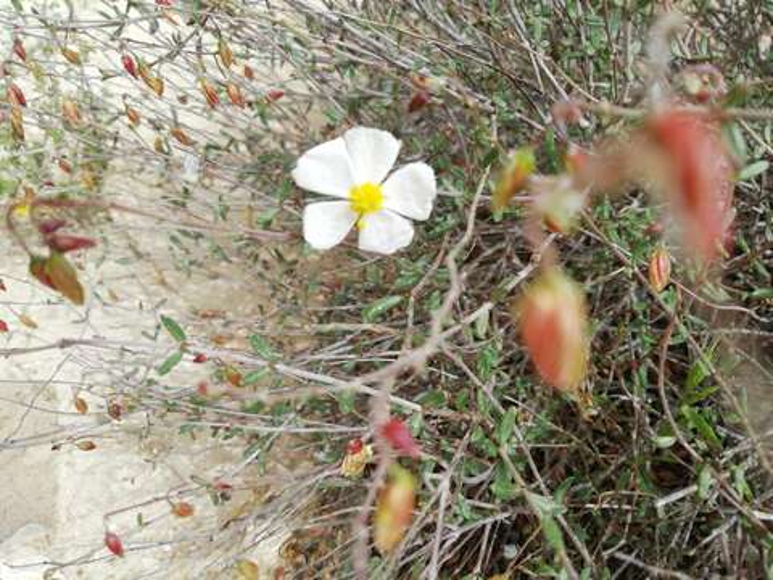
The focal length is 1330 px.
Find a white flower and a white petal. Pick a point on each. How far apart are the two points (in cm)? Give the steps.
White flower: at (363, 192), depth: about 24.1 cm
White petal: at (326, 169), depth: about 24.4 cm
Gap across the image: about 0.8 cm
Depth gap = 24.4 - 24.1 = 0.3 cm
Distance = sqrt(gap across the image^2 + depth gap^2) = sqrt(0.8^2 + 0.3^2) = 0.9 cm
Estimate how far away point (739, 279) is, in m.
0.29
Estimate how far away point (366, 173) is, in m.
0.24
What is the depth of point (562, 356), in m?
0.14
